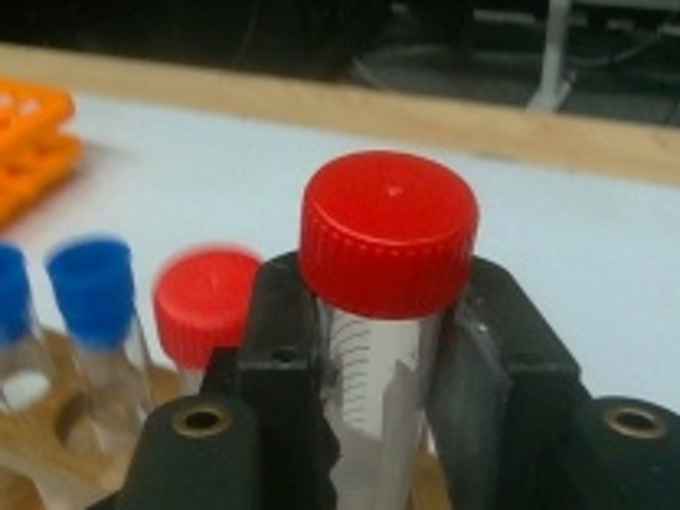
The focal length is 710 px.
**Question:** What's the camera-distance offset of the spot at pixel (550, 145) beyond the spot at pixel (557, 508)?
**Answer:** 363 mm.

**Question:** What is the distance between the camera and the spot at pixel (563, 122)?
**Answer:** 457 mm.

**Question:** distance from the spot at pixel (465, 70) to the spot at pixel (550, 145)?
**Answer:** 1582 mm.

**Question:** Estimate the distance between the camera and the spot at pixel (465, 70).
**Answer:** 1944 mm.

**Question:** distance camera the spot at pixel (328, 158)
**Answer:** 405 mm.

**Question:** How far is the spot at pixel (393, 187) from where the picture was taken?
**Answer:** 70 mm.

